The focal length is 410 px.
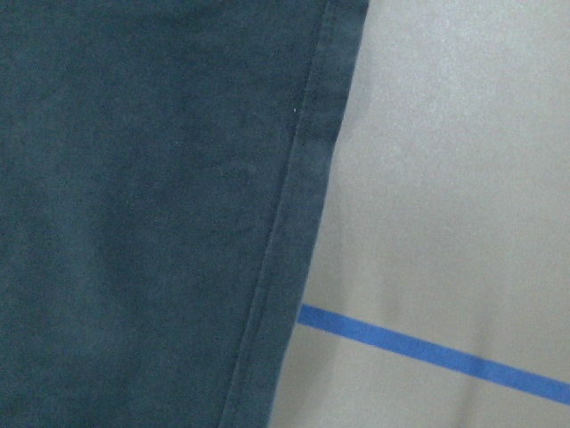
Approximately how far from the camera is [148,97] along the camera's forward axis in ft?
0.64

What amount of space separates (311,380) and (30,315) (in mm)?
135

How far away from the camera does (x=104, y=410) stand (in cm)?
19.0

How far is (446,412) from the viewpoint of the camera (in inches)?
7.86

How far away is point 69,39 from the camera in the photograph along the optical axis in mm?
191

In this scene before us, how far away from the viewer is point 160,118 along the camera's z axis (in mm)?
195

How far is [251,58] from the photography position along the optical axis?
7.94 inches

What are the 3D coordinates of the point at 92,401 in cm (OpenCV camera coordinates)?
(-8.9, 8.7, 18.9)

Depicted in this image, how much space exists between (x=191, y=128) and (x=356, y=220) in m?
0.09

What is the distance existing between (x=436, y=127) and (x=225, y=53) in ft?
0.37

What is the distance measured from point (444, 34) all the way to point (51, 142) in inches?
7.93

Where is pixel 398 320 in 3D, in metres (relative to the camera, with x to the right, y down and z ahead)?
(0.055, 0.053, 0.202)

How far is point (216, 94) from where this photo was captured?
19.9 centimetres

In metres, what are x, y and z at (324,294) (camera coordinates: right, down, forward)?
(0.019, 0.040, 0.202)

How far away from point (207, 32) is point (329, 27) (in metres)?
0.06

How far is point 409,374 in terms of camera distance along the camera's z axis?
20.1 centimetres

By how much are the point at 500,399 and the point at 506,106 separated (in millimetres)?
146

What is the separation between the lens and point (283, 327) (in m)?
0.19
